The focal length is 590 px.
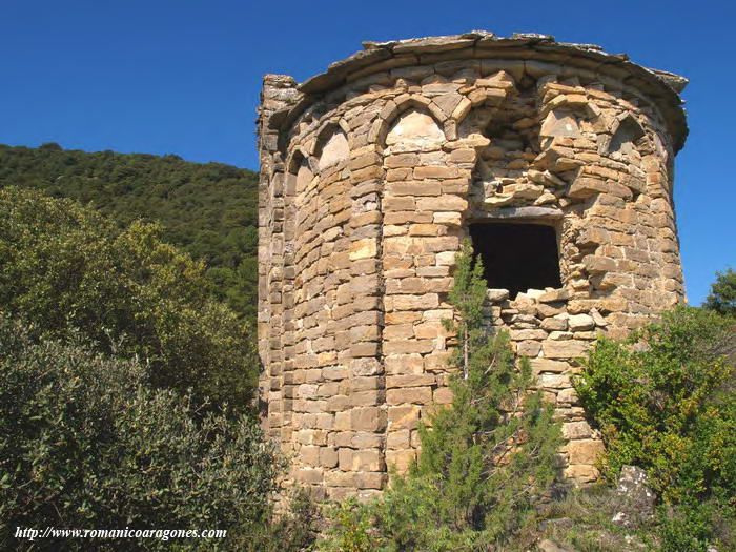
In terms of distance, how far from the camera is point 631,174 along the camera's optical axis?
24.5 feet

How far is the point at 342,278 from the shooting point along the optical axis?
697cm

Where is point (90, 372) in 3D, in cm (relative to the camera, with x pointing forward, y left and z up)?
(604, 283, -99)

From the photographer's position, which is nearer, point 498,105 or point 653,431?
point 653,431

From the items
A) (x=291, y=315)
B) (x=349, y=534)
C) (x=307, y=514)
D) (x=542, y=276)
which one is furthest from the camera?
(x=542, y=276)

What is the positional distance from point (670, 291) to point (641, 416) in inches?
82.7

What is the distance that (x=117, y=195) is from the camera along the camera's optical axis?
31078mm

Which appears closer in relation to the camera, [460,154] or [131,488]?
[131,488]

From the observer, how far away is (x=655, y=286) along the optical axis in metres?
7.26

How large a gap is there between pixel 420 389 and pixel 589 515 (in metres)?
1.99

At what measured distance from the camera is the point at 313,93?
7.97 m

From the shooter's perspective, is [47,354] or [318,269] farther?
[318,269]

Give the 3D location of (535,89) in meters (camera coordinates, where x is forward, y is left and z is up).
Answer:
(7.32, -2.08, 2.30)

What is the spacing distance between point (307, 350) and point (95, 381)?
2514 mm

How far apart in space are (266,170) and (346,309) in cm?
459

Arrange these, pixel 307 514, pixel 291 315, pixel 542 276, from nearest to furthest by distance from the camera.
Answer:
1. pixel 307 514
2. pixel 291 315
3. pixel 542 276

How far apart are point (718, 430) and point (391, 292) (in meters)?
3.49

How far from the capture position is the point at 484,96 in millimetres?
6969

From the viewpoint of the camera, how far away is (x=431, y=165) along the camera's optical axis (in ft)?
22.7

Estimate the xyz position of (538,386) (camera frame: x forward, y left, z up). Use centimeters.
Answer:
(656, -190, -123)

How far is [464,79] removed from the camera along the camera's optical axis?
7043mm

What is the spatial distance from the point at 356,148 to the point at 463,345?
2.76m

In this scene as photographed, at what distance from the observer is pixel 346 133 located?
742 centimetres
